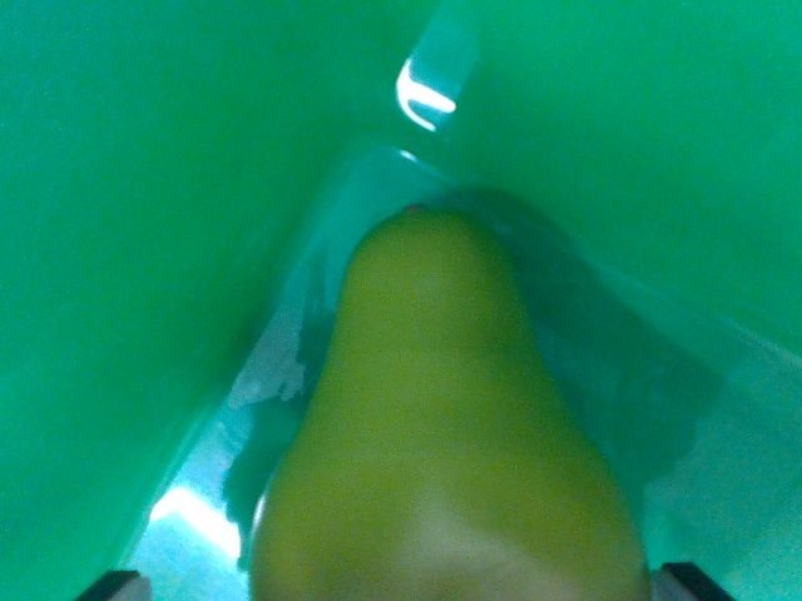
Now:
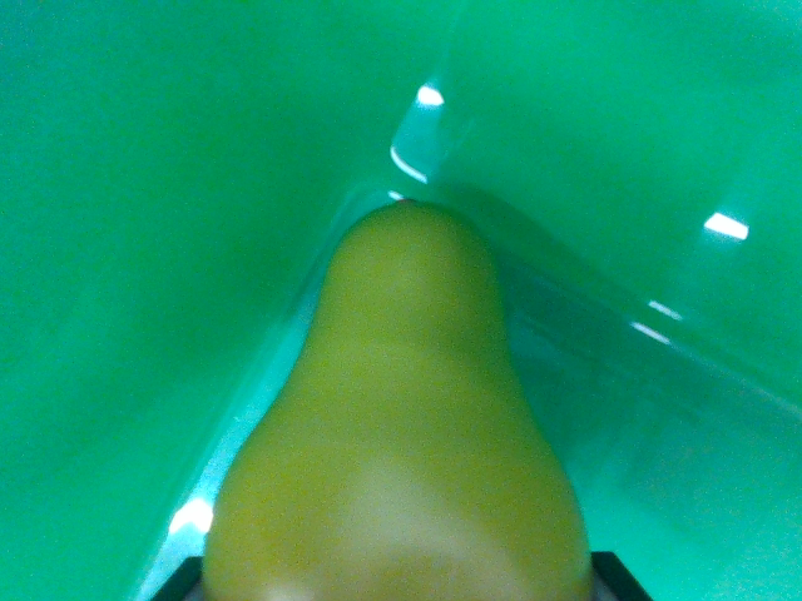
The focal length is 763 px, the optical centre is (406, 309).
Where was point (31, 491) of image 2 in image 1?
out of view
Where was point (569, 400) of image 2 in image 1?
[610, 397]
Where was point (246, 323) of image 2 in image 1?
[220, 304]
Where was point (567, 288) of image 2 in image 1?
[608, 263]
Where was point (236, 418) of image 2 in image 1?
[211, 419]
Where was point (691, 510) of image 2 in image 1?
[756, 529]
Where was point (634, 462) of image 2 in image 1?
[688, 472]
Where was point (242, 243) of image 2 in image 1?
[210, 199]
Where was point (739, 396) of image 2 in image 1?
out of view
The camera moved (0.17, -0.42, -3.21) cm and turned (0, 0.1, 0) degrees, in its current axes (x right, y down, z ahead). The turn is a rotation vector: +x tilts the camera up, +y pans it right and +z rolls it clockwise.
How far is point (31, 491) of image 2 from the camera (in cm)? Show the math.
Same point in image 1: out of view, so can't triangulate
Depth ≈ 13.4 cm
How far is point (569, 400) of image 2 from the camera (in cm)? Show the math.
Same point in image 1: (610, 397)
Lens distortion: small
With the camera's turn undone = (610, 397) rotated by (0, -0.1, 0) degrees = (609, 397)
Parallax in x = 609 - 569 = 40 px
Pixels from centre = 609 - 406 = 203 px
Depth = (focal length × move right - pixels from centre × move ahead) / parallax = (763 × 0.17 - 203 × (-3.21)) / 40 = (129.71 - (-651.63)) / 40 = 781.34 / 40 = 19.5 cm
